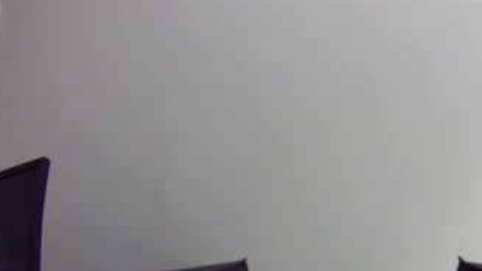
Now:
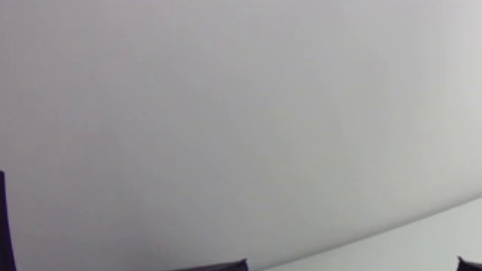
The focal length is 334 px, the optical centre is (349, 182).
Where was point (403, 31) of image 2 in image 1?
[463, 115]
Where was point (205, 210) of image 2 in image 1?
[240, 251]
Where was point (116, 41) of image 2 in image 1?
[184, 66]
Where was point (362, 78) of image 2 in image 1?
[417, 156]
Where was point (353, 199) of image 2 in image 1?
out of view
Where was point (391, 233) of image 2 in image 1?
out of view
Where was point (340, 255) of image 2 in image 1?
out of view
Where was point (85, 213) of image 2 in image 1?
[120, 221]
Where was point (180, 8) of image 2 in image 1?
[253, 50]
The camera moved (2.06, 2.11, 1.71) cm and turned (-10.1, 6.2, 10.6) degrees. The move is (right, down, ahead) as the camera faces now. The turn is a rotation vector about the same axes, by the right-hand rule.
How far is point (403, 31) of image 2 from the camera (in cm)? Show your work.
Match in image 1: (463, 115)
Lens distortion: too large to triangulate
Estimated depth ≈ 71.7 cm
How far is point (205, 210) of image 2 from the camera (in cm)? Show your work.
Match in image 1: (240, 251)
Lens distortion: too large to triangulate
Estimated depth ≈ 77.1 cm
